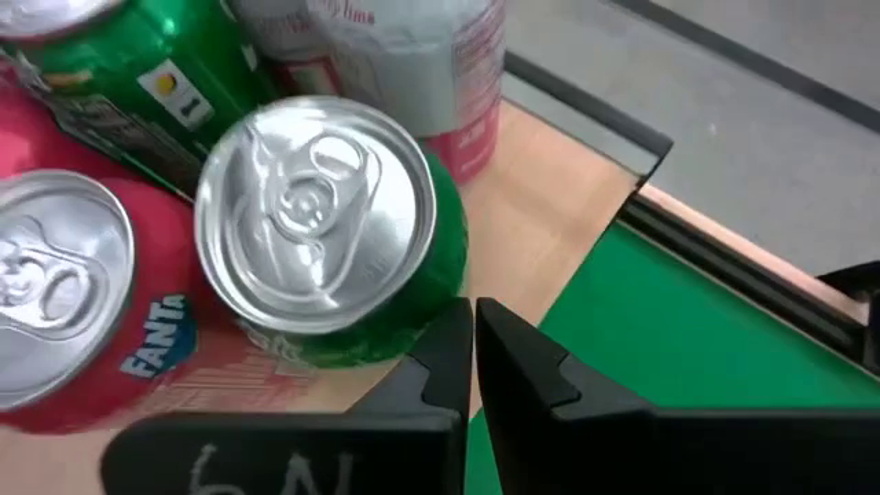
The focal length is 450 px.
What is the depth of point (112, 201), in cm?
10.0
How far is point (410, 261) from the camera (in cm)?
9.7
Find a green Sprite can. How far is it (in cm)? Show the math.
Pixel: (332, 226)
Edges: (242, 322), (411, 139)
Span in pixels = √((411 - 242)² + (322 - 139)²) = 249 px
True span ≈ 5.6 cm
Distance = focal length · true span / span in pixels = 450 · 5.6 / 249 = 10.1 cm
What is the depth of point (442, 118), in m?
0.16
